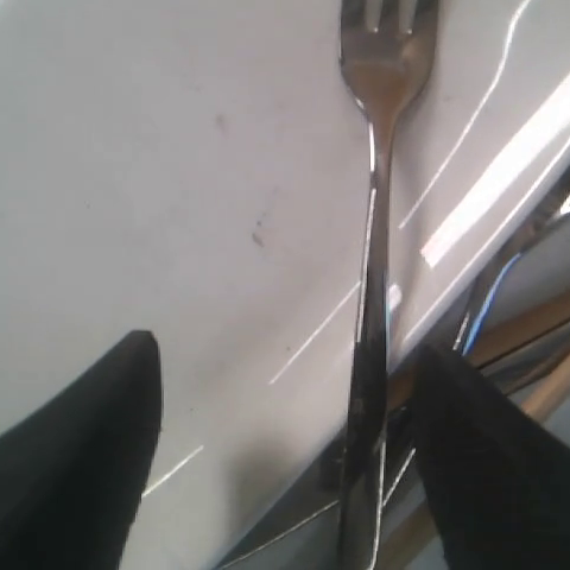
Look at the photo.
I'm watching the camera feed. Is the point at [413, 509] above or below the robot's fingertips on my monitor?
Below.
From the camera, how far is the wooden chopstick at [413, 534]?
14.7 cm.
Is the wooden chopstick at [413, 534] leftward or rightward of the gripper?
Right.
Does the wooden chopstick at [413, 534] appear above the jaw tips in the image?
No.
